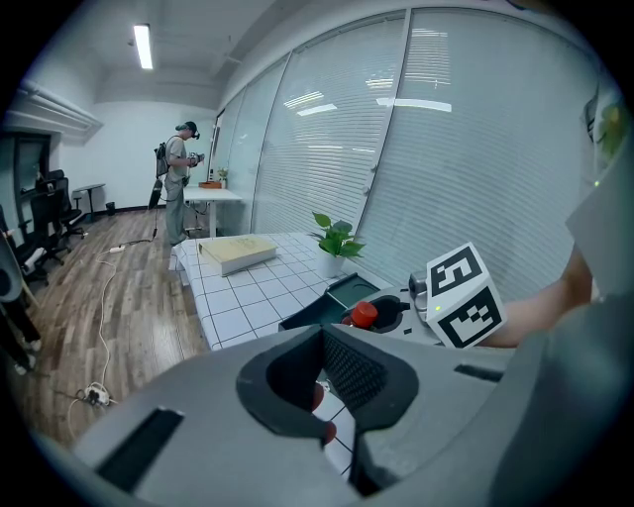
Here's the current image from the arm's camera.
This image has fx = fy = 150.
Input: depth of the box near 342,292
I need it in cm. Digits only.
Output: 34.4
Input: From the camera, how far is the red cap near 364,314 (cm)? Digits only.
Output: 17.4
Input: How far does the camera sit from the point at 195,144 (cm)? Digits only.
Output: 244.5
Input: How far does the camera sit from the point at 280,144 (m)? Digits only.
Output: 0.976
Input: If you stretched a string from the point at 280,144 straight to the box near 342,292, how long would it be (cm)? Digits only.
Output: 117.2
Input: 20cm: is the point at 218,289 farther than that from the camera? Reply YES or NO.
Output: YES
